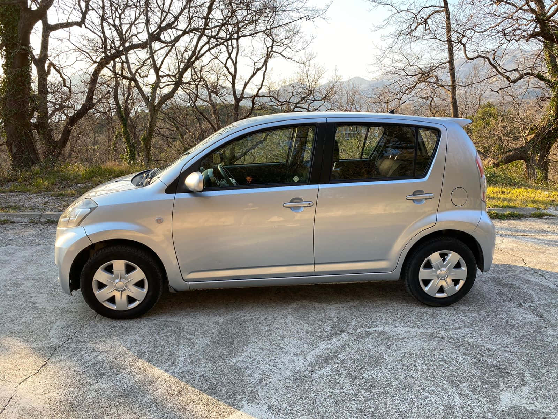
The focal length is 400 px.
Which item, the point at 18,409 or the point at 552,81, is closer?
the point at 18,409

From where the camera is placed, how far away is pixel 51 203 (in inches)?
322

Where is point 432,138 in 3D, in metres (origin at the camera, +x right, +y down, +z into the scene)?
(1.45, -0.67, 3.78)

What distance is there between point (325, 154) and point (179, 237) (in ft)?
4.94

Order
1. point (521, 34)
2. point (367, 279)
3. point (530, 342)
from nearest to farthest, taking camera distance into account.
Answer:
point (530, 342), point (367, 279), point (521, 34)

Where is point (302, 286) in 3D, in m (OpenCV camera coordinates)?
(0.26, 0.86, 4.46)

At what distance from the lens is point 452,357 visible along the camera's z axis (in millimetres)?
3012

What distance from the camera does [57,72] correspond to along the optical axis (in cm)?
1418

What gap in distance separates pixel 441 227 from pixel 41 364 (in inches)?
137

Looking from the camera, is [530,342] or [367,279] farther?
[367,279]

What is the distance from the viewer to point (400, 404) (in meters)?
2.51

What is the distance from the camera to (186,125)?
21.1 meters

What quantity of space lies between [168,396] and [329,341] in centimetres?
130

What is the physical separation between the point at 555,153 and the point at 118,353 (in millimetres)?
21014

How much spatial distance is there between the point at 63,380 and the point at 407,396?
2.33 meters

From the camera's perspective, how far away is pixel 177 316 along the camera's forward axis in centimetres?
373

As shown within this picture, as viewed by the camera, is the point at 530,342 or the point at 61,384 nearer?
the point at 61,384

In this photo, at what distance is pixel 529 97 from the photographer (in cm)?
1606

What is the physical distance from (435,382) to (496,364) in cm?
57

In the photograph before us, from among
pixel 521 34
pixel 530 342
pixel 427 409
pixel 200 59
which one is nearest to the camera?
pixel 427 409

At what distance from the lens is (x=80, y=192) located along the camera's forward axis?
9062 mm

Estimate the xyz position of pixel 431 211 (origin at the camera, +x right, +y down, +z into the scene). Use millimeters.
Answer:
(1415, 15, 3711)

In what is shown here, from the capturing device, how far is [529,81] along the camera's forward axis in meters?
15.4
